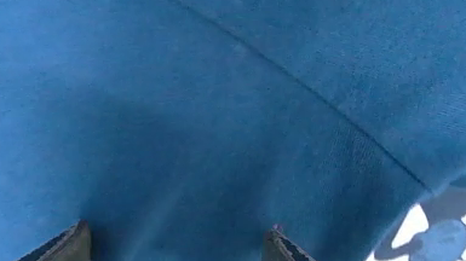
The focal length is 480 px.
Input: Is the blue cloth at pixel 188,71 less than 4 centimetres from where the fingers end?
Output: no
